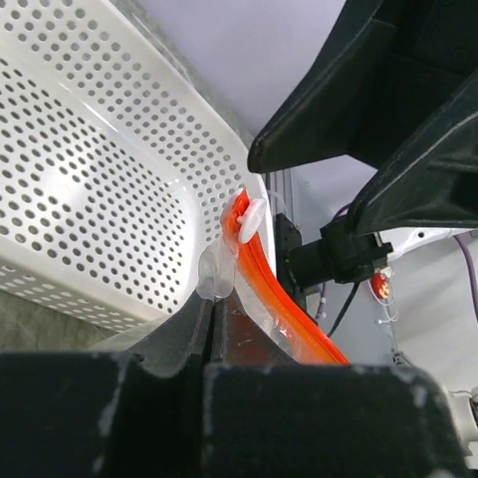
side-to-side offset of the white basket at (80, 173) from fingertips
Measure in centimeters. Close to 12.7 cm left.
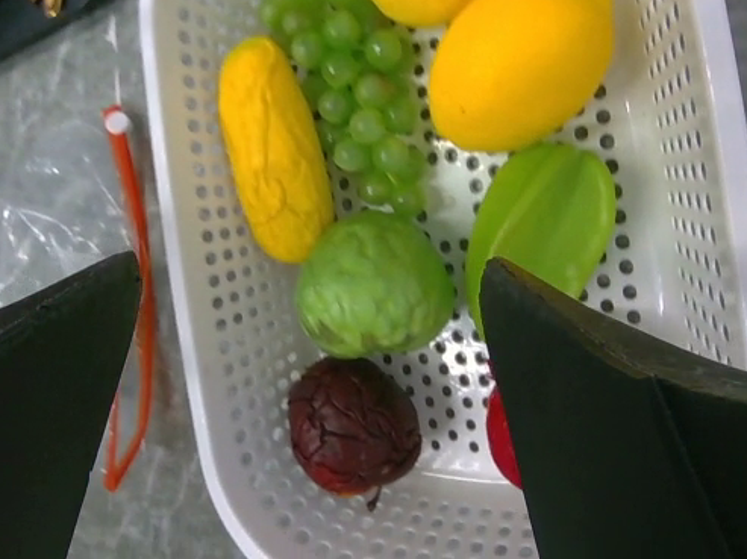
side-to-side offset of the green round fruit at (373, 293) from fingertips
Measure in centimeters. Close to 2.5 cm right.
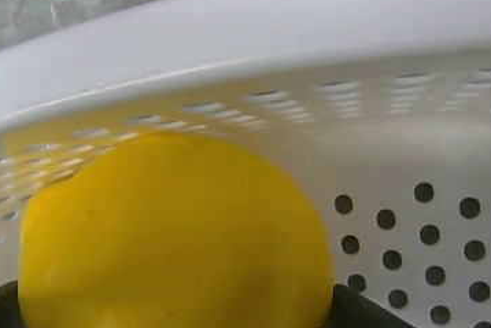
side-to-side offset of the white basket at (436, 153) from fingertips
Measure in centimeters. Close to 6.8 cm right.
